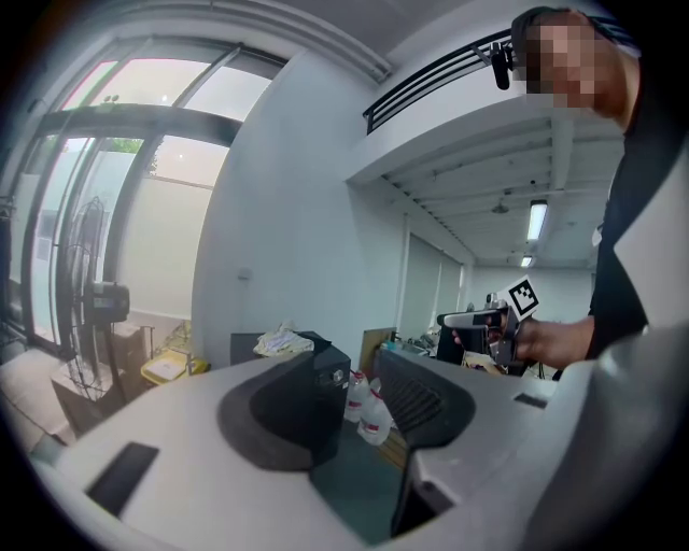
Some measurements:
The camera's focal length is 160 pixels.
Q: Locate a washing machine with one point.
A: Washing machine not visible.
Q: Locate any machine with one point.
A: (328, 367)
